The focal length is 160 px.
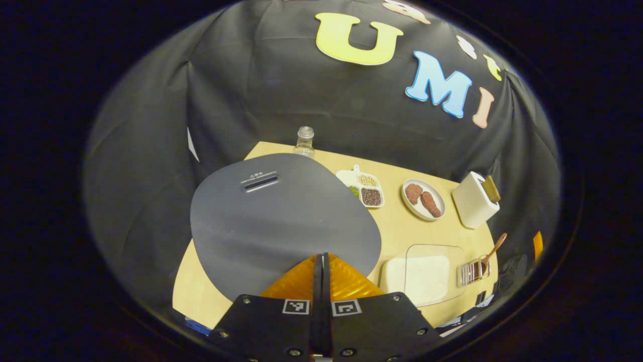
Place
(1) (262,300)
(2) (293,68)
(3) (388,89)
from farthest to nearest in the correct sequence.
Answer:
(3) (388,89), (2) (293,68), (1) (262,300)

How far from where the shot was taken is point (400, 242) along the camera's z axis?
1.395 ft

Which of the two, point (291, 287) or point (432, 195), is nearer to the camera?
point (291, 287)

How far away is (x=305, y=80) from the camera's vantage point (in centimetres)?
46.5

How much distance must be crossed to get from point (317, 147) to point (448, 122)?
0.68 metres

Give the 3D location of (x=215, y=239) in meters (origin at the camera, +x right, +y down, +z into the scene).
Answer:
(-0.114, 0.065, 0.132)

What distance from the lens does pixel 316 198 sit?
18.4cm

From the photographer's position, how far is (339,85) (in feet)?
1.59

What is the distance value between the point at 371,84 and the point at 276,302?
2.253ft

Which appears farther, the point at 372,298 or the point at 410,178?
the point at 410,178

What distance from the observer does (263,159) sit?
207mm

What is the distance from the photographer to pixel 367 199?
516 millimetres

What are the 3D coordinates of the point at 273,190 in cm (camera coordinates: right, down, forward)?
(-5.9, 0.6, 18.1)

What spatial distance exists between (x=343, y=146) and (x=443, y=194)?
1.880 feet

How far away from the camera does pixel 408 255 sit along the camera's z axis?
0.39 meters

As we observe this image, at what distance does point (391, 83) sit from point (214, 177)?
0.66 meters

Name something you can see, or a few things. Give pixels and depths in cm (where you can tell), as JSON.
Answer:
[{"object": "rice cooker", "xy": [281, 221], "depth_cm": 16.0}, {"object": "small glass bottle", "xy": [304, 142]}]

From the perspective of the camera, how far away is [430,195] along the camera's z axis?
0.57 m
